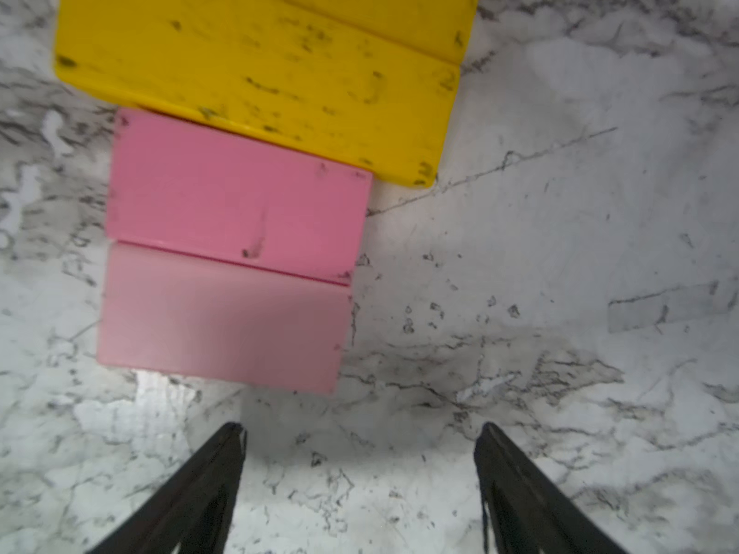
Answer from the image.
Operator: How broad is the paler pink bar seen at column 222, row 322? Use a full sentence.
Robot: The width of the paler pink bar seen at column 222, row 322 is 0.029 m.
Operator: Please tell me how long the paler pink bar seen at column 222, row 322 is. Use a full sentence.
Robot: Tip to tip, the paler pink bar seen at column 222, row 322 measures about 0.060 m.
